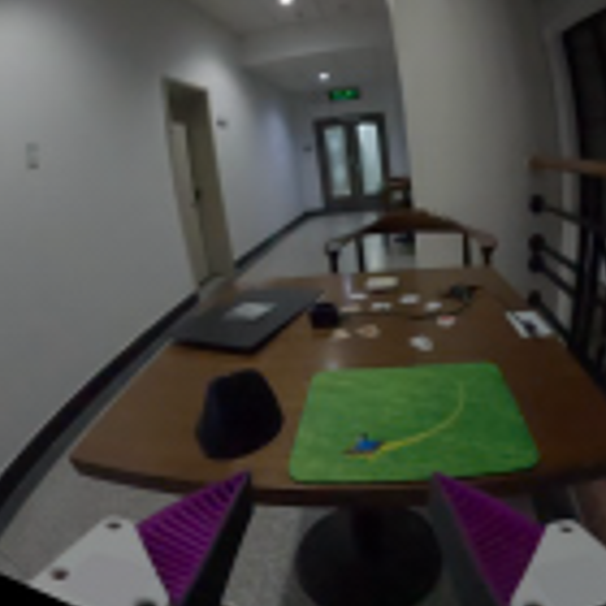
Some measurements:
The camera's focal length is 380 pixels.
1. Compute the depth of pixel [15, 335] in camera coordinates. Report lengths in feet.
4.4
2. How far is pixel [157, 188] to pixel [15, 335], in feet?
5.0
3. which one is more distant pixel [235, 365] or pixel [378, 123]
pixel [378, 123]
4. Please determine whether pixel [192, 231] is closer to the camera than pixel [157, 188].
no
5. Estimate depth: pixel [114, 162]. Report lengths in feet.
6.6
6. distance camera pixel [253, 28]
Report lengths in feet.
11.0
